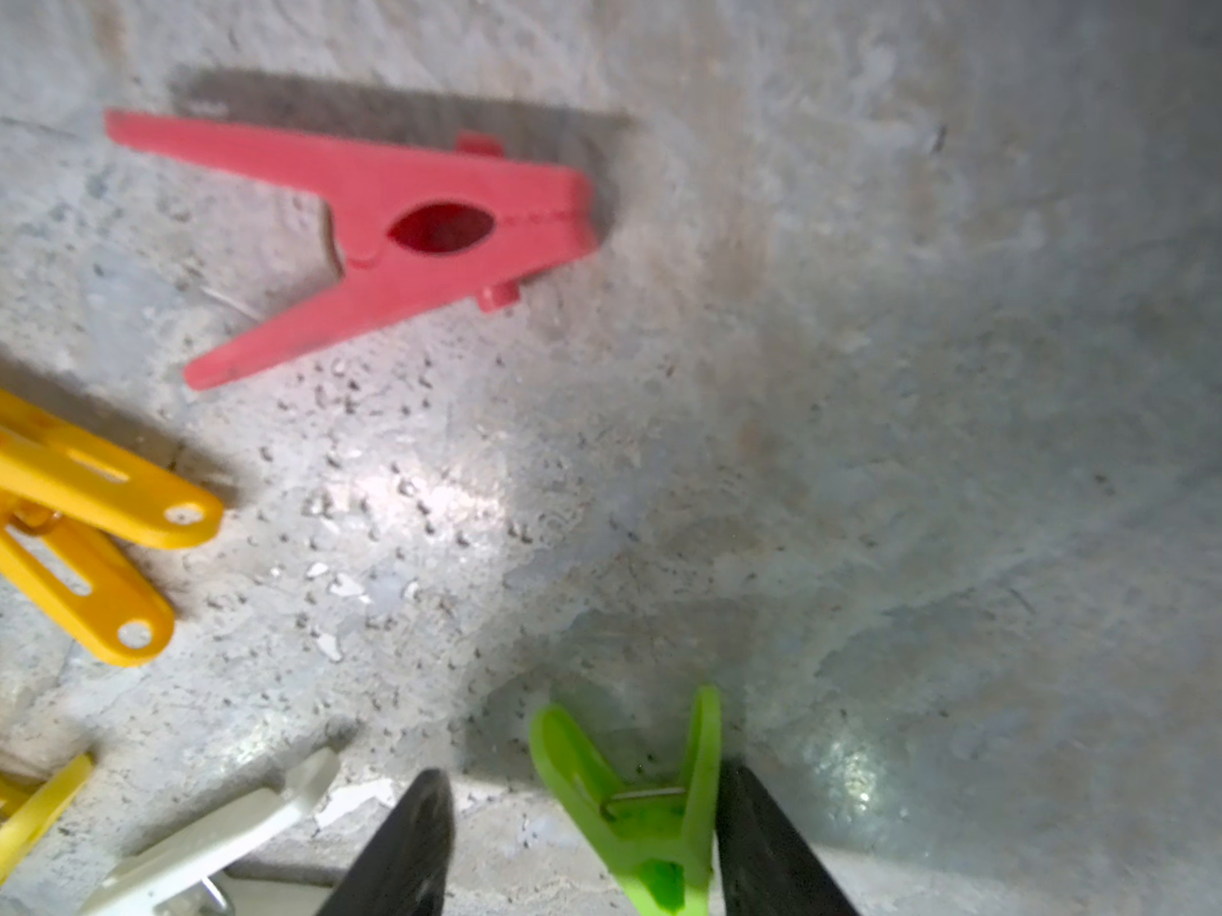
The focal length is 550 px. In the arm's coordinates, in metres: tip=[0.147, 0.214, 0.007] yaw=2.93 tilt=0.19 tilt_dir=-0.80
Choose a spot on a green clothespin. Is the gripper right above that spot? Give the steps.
Green clothespin: pixel (639, 819)
Going straight down, the gripper lands at: (573, 802)
Error right in the image ≈ 0.011 m
Error up in the image ≈ 0.000 m
Image right, in the arm's axes = (cos(yaw), sin(yaw)) = (cos(2.93), sin(2.93)) = (-0.978, 0.210)
Image up, in the arm's axes = (-sin(yaw), cos(yaw)) = (-0.210, -0.978)
Move = error right · image right + error up · image up = 0.011 · (-0.978, 0.210) + 0.000 · (-0.210, -0.978) = (-0.011, 0.002) m
Goal = tip + move = (0.147, 0.214) + (-0.011, 0.002) = (0.136, 0.216) m
Distance to move = √((-0.011)² + 0.002²) = 0.011 m
Lined up (within 0.02 m)? 0.011 < 0.02, so yes
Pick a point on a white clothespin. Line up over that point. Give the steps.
White clothespin: pixel (212, 860)
Going straight down, the gripper lands at: (573, 802)
Error right in the image ≈ -0.065 m
Error up in the image ≈ -0.015 m
Image right, in the arm's axes = (cos(yaw), sin(yaw)) = (cos(2.93), sin(2.93)) = (-0.978, 0.210)
Image up, in the arm's axes = (-sin(yaw), cos(yaw)) = (-0.210, -0.978)
Move = error right · image right + error up · image up = -0.065 · (-0.978, 0.210) + (-0.015) · (-0.210, -0.978) = (0.067, 0.001) m
Goal = tip + move = (0.147, 0.214) + (0.067, 0.001) = (0.214, 0.215) m
Distance to move = √(0.067² + 0.001²) = 0.067 m
Lined up to begin with (within 0.02 m)? 0.067 ≥ 0.02, so no
